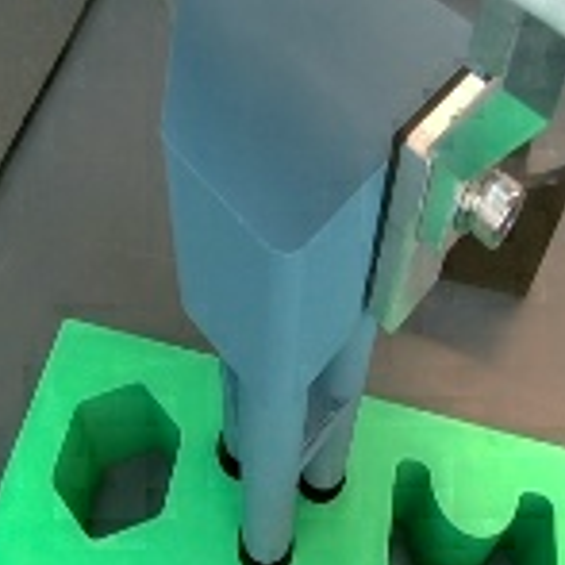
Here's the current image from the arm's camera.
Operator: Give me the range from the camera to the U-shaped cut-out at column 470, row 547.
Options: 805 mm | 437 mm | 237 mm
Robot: 237 mm
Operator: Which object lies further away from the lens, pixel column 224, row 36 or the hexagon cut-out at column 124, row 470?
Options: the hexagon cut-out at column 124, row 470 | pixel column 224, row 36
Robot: the hexagon cut-out at column 124, row 470
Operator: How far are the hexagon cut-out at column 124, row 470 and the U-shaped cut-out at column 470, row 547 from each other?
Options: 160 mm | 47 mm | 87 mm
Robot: 160 mm
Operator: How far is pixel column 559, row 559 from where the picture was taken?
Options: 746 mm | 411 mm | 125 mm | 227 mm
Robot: 227 mm
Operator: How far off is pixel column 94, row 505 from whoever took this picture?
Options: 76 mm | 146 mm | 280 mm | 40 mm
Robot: 280 mm
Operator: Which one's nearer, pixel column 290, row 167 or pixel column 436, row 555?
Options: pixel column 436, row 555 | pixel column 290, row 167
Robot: pixel column 290, row 167
